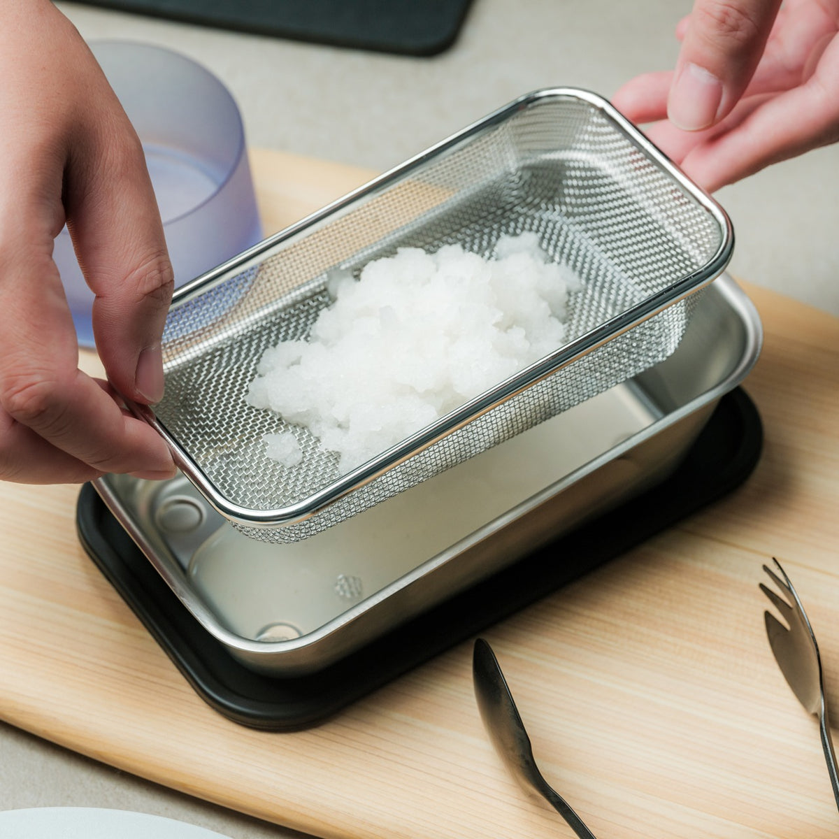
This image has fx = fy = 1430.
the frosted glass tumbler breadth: 0.069 m
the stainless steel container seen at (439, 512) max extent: 0.168 m
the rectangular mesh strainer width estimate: 0.080 m
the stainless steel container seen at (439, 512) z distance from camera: 0.393 m
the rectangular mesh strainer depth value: 0.420 m
